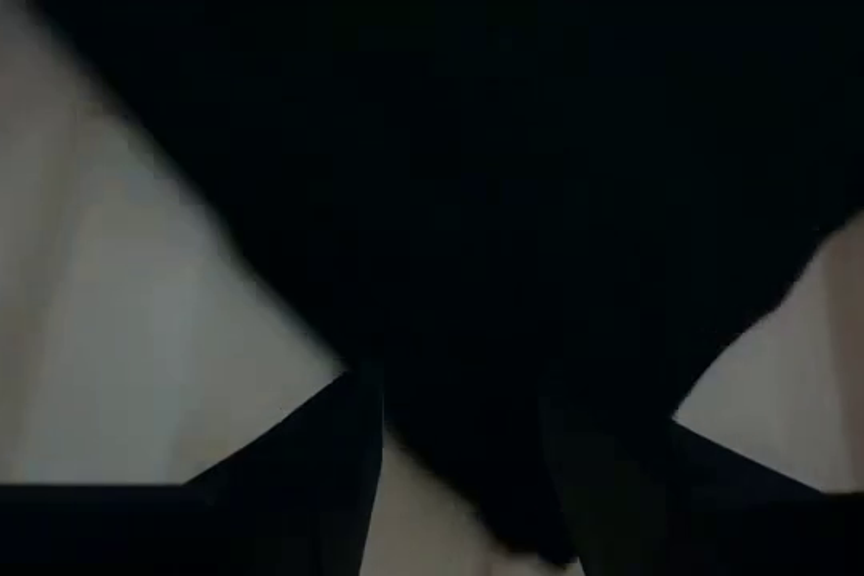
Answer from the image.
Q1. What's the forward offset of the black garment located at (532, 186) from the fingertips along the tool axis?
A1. ~7.2 cm

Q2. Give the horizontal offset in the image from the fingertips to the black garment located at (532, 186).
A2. 2.8 cm to the right

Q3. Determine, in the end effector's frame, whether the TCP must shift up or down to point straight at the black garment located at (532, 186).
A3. up

